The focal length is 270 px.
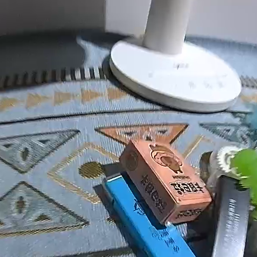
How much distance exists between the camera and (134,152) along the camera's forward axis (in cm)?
16.6

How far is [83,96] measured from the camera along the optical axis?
25.6 centimetres

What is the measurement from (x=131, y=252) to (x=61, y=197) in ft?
0.193

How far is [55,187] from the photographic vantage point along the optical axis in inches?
6.75

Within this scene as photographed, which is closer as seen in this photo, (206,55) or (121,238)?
(121,238)

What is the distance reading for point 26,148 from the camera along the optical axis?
19.5 cm

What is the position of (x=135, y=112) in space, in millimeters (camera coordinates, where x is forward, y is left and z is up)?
(247, -7, 15)

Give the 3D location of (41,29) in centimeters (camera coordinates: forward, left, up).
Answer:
(33.9, 11.4, 14.3)

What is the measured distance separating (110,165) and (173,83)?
0.393ft

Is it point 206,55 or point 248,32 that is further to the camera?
point 248,32

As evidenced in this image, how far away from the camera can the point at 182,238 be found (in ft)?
0.468

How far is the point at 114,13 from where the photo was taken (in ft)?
1.149

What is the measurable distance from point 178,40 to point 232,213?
22.7 cm

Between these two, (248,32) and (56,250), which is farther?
(248,32)

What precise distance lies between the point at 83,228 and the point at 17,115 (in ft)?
0.413

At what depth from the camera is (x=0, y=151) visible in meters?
0.189

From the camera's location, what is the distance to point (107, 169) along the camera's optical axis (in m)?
0.190
